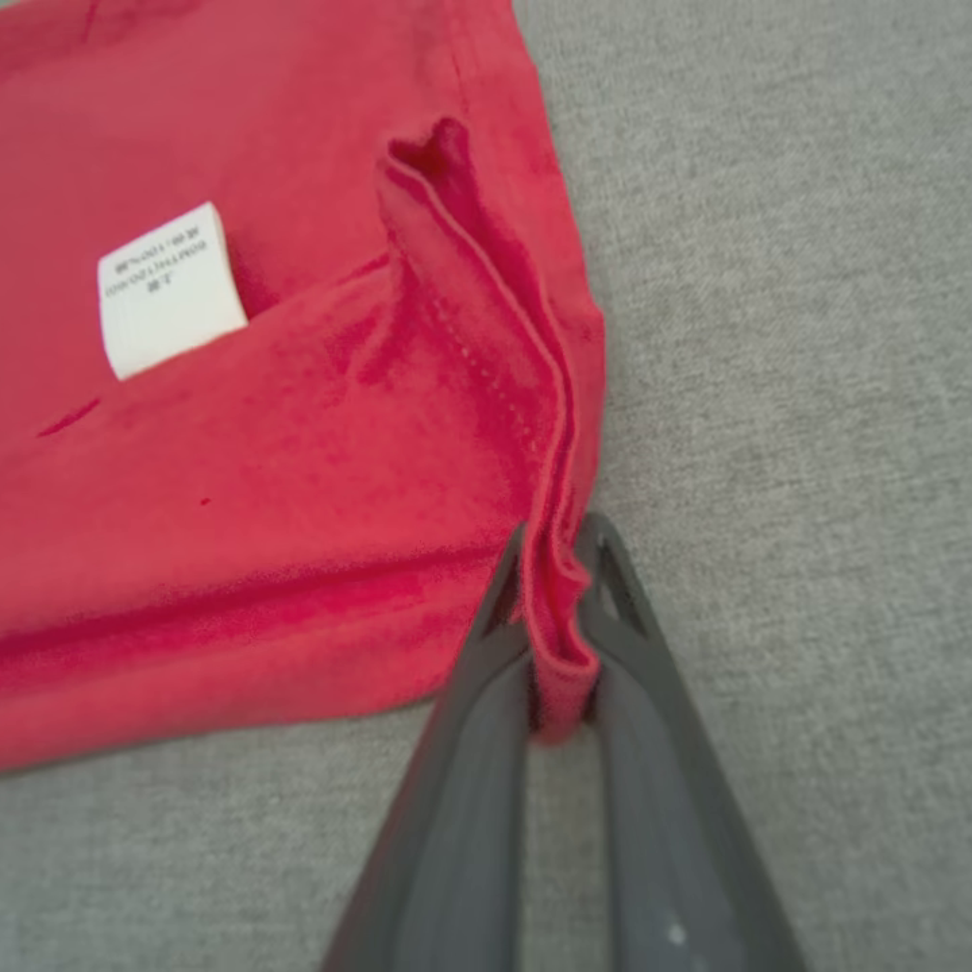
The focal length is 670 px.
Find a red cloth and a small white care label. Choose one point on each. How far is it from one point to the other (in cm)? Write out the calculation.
Red cloth: pixel (31, 562), depth ≈ 11.6 cm
Small white care label: pixel (169, 294), depth ≈ 12.2 cm
Difference across the image ≈ 5.3 cm
Depth difference = 12.2 − 11.6 = 0.6 cm
Straight-line distance = √(difference across the image² + depth difference²) = √(5.3² + 0.6²) = 5.3 cm
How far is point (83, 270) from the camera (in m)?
0.15
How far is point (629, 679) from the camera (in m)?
0.07
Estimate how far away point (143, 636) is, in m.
0.11
